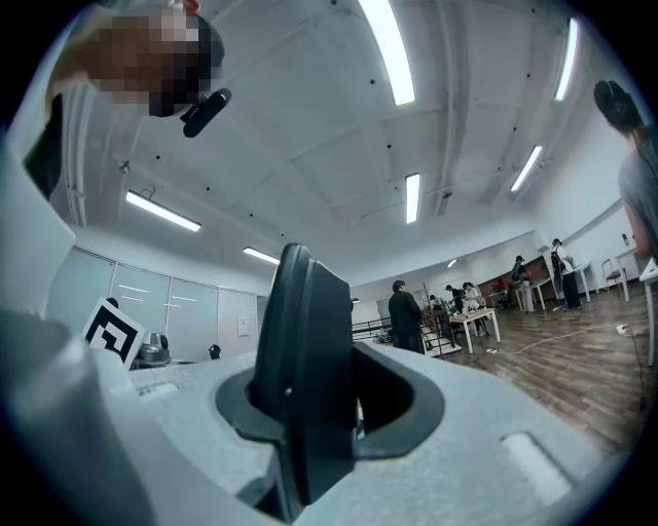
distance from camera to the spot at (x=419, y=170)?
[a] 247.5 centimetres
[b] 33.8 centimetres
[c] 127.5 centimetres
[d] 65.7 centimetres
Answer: a
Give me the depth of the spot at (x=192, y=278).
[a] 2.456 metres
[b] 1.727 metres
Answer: a
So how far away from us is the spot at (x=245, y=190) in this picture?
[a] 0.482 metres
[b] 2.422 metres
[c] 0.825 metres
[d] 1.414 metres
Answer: b
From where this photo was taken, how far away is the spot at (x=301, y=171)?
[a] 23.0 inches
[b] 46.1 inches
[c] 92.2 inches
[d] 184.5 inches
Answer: c
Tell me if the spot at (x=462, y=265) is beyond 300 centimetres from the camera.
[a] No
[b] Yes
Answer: b
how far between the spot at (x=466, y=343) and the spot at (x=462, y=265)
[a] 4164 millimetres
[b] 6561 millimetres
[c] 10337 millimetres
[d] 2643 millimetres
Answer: a
